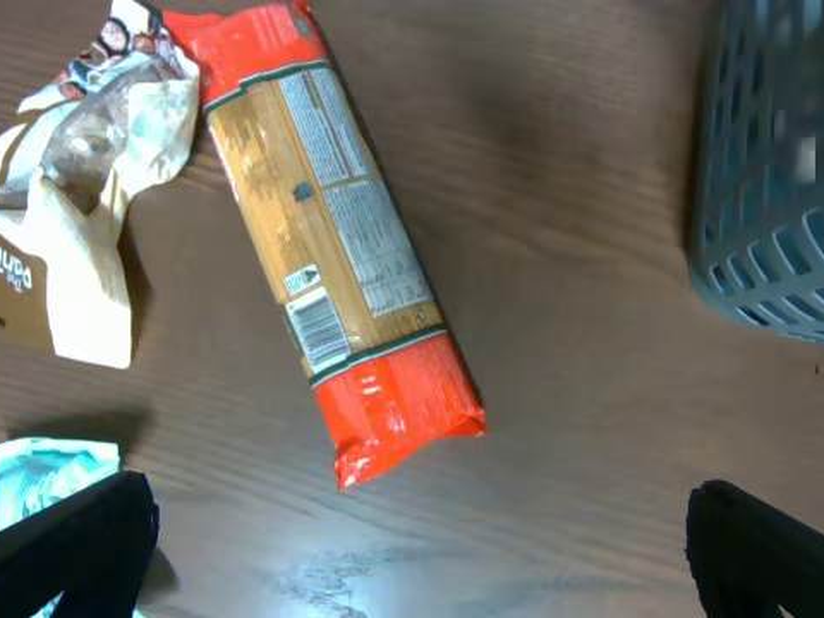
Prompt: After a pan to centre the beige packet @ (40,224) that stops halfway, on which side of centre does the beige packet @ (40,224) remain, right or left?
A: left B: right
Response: A

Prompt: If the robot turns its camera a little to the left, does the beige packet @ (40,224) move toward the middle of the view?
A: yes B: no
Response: A

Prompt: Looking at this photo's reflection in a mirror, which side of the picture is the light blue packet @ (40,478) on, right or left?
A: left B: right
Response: B

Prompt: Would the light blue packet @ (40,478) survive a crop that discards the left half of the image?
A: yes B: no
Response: B

